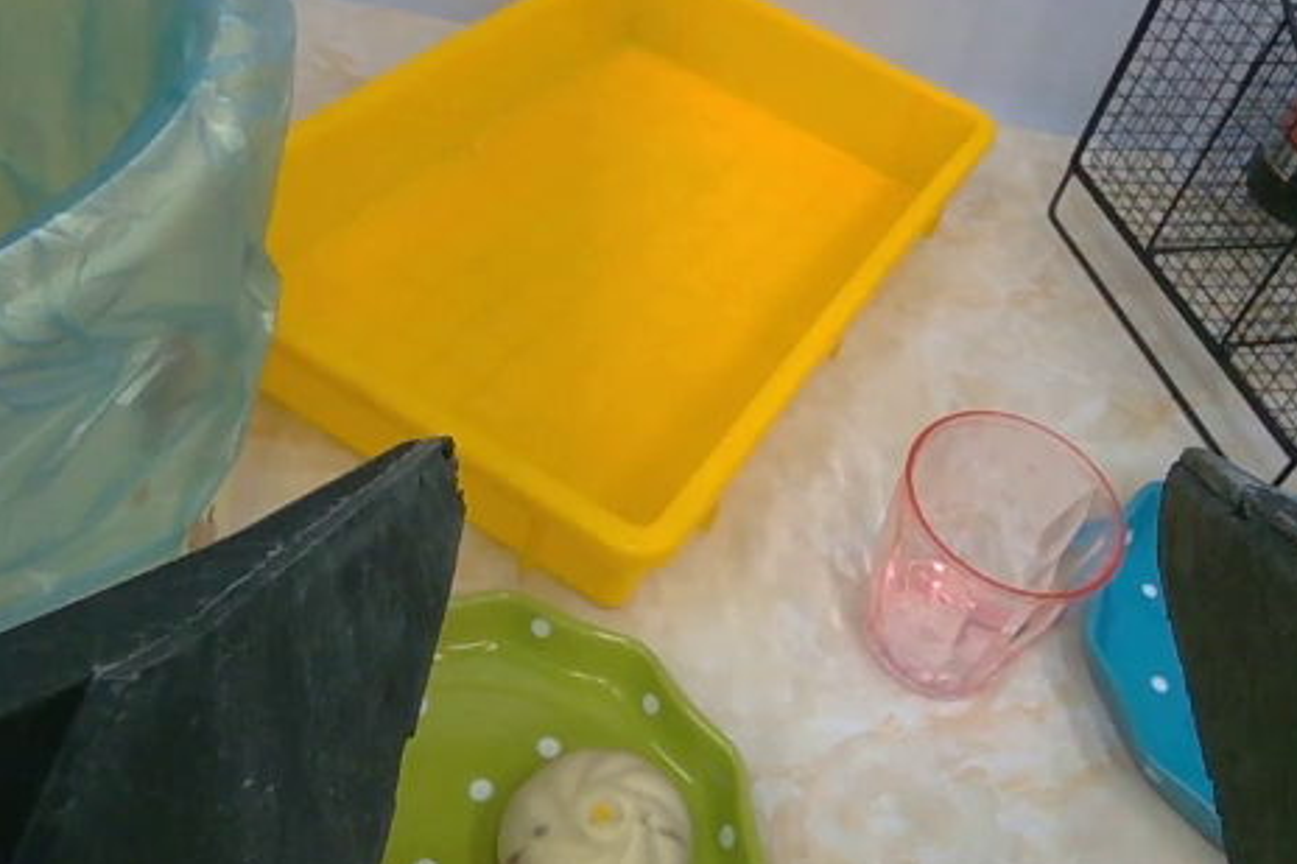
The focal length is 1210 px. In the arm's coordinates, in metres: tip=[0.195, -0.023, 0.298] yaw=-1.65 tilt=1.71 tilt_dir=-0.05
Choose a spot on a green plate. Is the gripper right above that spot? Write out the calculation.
Green plate: at (515, 703)
Where the gripper would land: below the image
Gap right in the image ≈ -0.029 m
Gap up in the image ≈ 0.124 m
Image right, in the arm's axes = (cos(yaw), sin(yaw)) = (cos(-1.65), sin(-1.65)) = (-0.079, -0.997)
Image up, in the arm's axes = (-sin(yaw), cos(yaw)) = (0.997, -0.079)
Move = gap right × image right + gap up × image up = -0.029 × (-0.079, -0.997) + 0.124 × (0.997, -0.079) = (0.126, 0.019) m
Goal = tip + move = (0.195, -0.023) + (0.126, 0.019) = (0.321, -0.004) m
Distance to move = √(0.126² + 0.019²) = 0.127 m
Lined up (within 0.02 m)? 0.127 ≥ 0.02, so no
